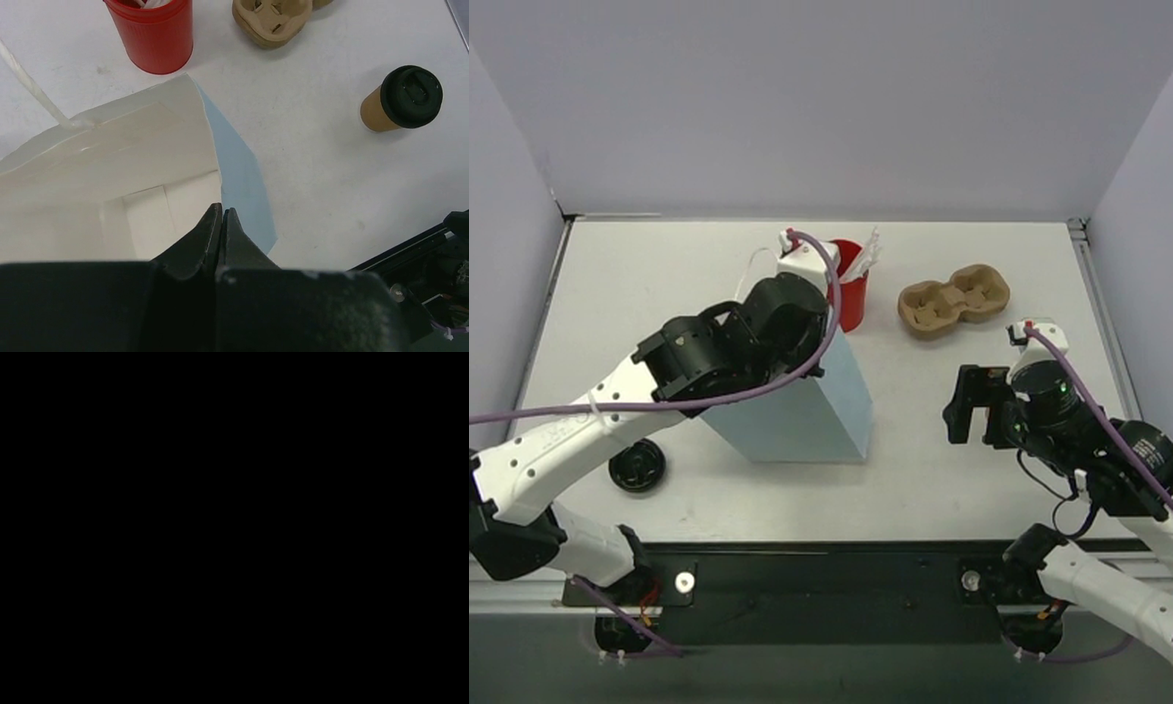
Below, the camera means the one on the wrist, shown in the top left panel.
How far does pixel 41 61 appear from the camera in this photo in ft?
1.409

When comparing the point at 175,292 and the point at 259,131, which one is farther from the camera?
the point at 259,131

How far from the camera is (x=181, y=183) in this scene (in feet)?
1.420

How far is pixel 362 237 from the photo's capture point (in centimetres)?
47.0

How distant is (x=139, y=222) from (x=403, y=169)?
445mm

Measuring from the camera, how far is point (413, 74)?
1.284 feet

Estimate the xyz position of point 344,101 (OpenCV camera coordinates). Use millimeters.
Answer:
(189, -133, 487)

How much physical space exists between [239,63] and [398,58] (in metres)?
0.288

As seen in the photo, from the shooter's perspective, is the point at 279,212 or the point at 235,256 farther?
the point at 279,212

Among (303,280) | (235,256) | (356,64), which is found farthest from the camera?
(356,64)

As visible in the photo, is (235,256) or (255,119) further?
(255,119)

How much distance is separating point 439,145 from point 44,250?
648 mm

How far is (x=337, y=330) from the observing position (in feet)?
0.095

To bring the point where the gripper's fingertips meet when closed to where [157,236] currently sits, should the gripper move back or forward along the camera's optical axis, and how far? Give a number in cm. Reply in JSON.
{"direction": "forward", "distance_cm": 27.7}

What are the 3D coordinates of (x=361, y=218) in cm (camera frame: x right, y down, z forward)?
(21.1, 6.5, 47.2)

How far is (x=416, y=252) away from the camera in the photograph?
1.549ft

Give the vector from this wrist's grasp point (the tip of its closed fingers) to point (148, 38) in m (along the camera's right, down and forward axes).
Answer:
(-0.099, -0.190, 0.203)

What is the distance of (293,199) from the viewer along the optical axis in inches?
18.13

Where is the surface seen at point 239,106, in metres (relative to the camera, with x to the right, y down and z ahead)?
(0.010, -0.116, 0.463)

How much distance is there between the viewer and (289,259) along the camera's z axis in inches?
17.78

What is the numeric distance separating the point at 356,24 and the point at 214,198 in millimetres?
397

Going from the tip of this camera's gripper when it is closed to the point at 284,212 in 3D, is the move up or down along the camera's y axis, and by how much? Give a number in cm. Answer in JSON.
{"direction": "down", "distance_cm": 3.5}

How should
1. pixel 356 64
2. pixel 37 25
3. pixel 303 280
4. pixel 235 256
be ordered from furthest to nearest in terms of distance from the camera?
pixel 356 64
pixel 37 25
pixel 235 256
pixel 303 280

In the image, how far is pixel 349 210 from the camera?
1.545ft

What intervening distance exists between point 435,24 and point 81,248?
708 mm

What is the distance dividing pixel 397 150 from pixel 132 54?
17.87 inches

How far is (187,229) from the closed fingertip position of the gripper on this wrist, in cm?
29.5
